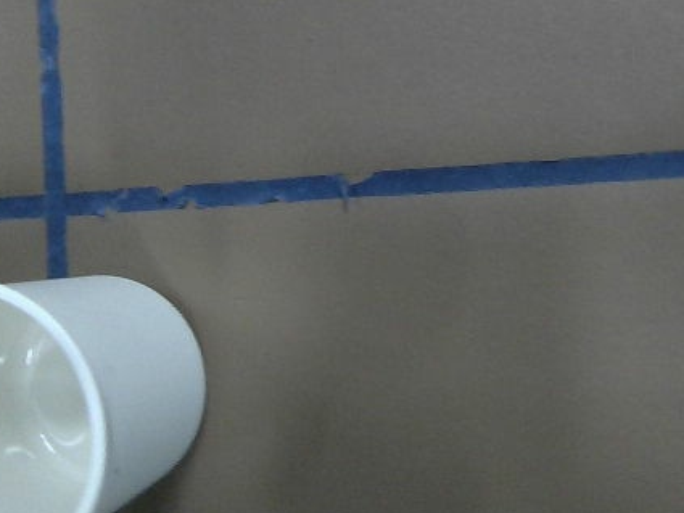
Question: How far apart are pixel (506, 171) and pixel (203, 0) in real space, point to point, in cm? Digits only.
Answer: 14.1

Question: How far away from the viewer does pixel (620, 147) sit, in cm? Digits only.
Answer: 26.6

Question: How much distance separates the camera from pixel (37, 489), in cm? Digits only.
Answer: 29.0

